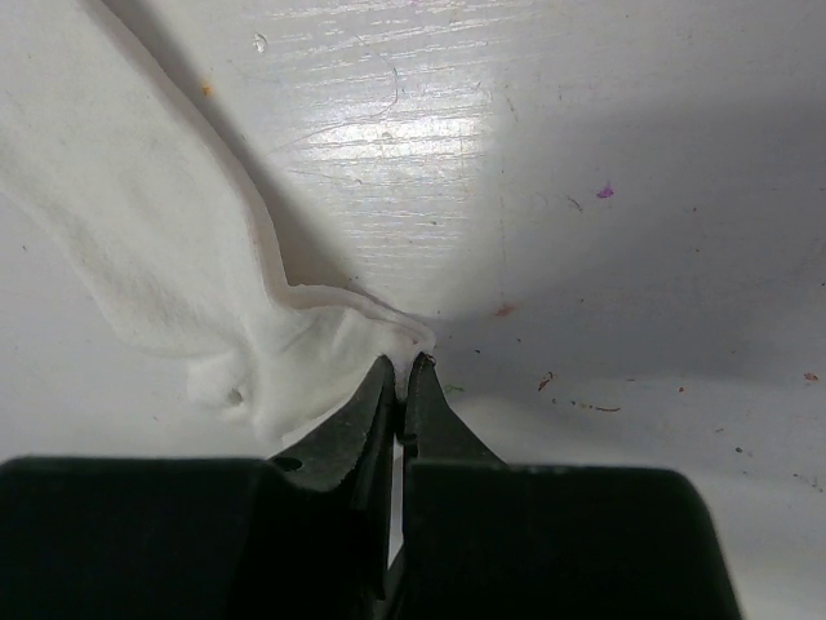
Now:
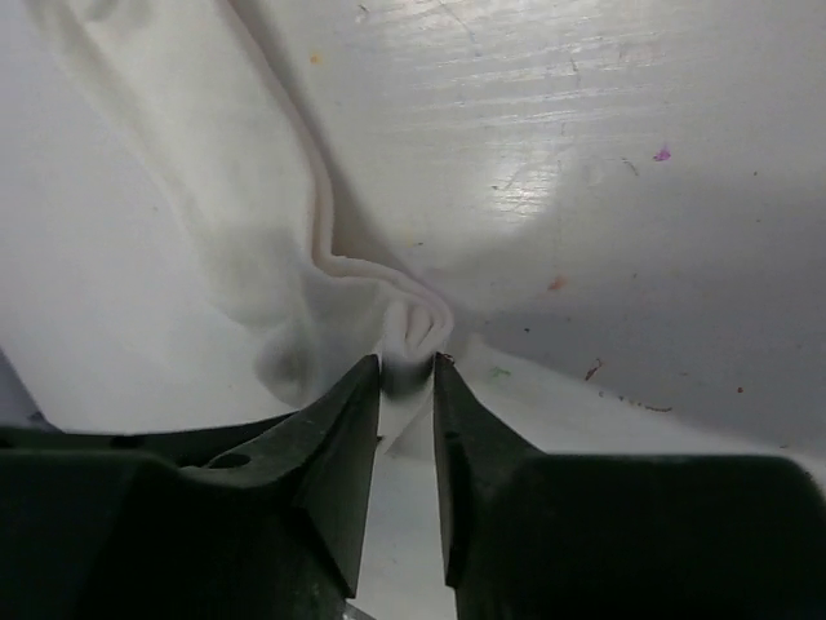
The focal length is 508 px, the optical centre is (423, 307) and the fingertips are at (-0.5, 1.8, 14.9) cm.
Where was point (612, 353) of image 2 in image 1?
[563, 366]
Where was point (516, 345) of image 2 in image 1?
[468, 365]
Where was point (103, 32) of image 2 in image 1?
out of view
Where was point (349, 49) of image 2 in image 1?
[250, 80]
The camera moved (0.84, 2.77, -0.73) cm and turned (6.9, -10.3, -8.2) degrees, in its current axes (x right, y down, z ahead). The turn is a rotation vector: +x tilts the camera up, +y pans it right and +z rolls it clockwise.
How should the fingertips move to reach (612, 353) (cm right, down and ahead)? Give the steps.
In image 1: (563, 366)
Lens distortion: small
Corrected for the turn = (563, 366) rotated by (-6.9, 10.3, 8.2) degrees = (657, 464)
Disparity in y = 464 - 353 = 111 px
Pixels from centre = 464 - 307 = 157 px
Depth = (focal length · move down - pixels from centre · move ahead) / disparity = (508 · 2.77 - 157 · (-0.73)) / 111 = (1407.16 - (-114.61)) / 111 = 1521.77 / 111 = 13.7 cm
Right of the camera = (x - centre x) · depth / focal length = (612 - 423) · 13.7 / 508 = 5.1 cm
Down from the camera = (y - centre y) · depth / focal length = (353 - 307) · 13.7 / 508 = 1.2 cm
Offset = (right, down, depth) - fingertips = (5.1, 1.2, 13.7) - (-0.5, 1.8, 14.9) = (5.6, -0.6, -1.2) cm
Is that point where the fingertips would close? no
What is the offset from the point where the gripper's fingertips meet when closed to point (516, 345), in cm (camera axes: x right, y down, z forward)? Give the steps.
In image 1: (468, 365)
Lens distortion: small
Corrected for the turn = (468, 365) rotated by (-6.9, 10.3, 8.2) degrees = (551, 444)
Disparity in y = 444 - 345 = 99 px
Pixels from centre = 444 - 307 = 137 px
Depth = (focal length · move down - pixels from centre · move ahead) / disparity = (508 · 2.77 - 137 · (-0.73)) / 99 = (1407.16 - (-100.01)) / 99 = 1507.17 / 99 = 15.2 cm
Right of the camera = (x - centre x) · depth / focal length = (516 - 423) · 15.2 / 508 = 2.8 cm
Down from the camera = (y - centre y) · depth / focal length = (345 - 307) · 15.2 / 508 = 1.1 cm
Offset = (right, down, depth) - fingertips = (2.8, 1.1, 15.2) - (-0.5, 1.8, 14.9) = (3.3, -0.7, 0.3) cm
Is that point where the fingertips would close? maybe
